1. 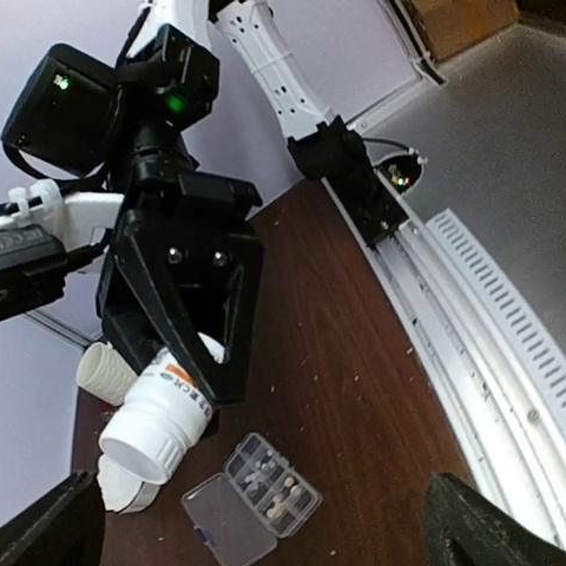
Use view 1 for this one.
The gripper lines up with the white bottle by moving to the left.
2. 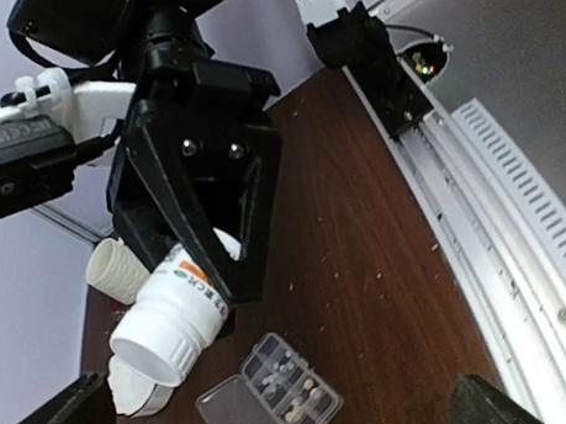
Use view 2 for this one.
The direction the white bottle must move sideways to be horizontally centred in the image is right.
